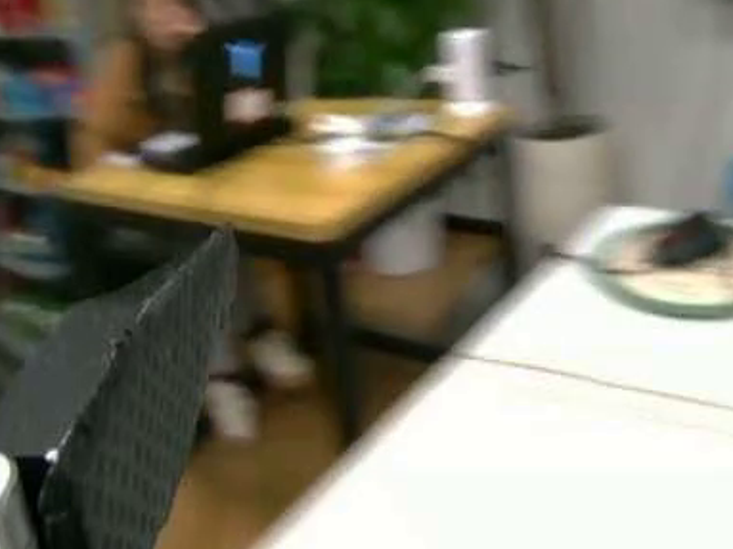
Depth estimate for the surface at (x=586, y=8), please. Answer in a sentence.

The surface at (x=586, y=8) appears at a camera distance of 91.3 in.

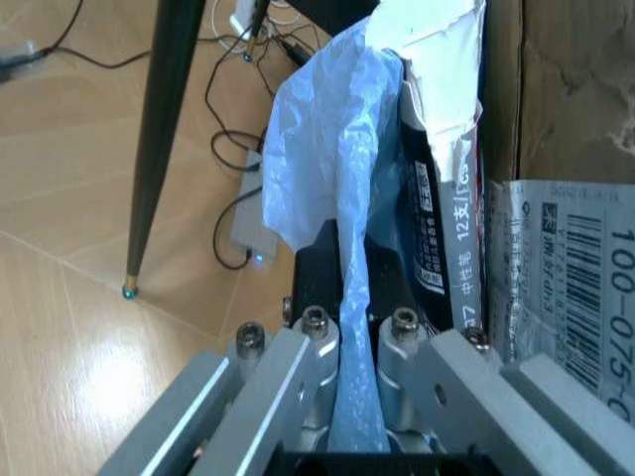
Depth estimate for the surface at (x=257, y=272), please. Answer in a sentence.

The surface at (x=257, y=272) appears at a camera distance of 36.3 in.

